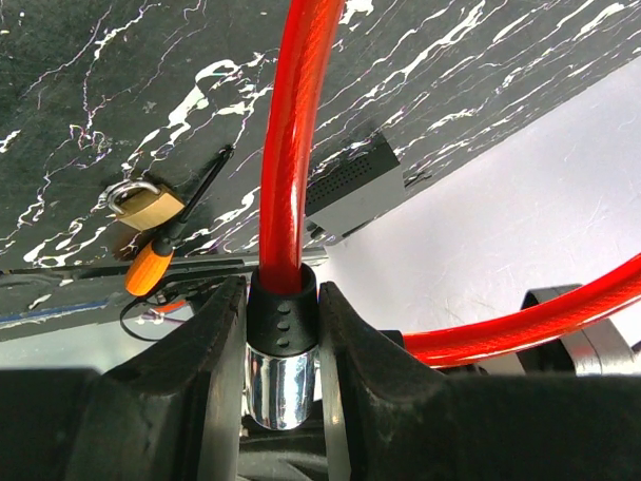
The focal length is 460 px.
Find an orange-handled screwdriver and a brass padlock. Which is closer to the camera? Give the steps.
Orange-handled screwdriver: pixel (147, 270), depth ≈ 37.9 cm
Brass padlock: pixel (153, 206), depth ≈ 29.4 cm
Depths: 29.4 < 37.9
Answer: brass padlock
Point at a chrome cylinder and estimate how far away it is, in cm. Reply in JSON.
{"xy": [279, 381], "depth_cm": 13.8}
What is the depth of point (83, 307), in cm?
45.5
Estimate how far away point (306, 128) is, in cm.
10.7
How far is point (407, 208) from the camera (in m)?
0.746
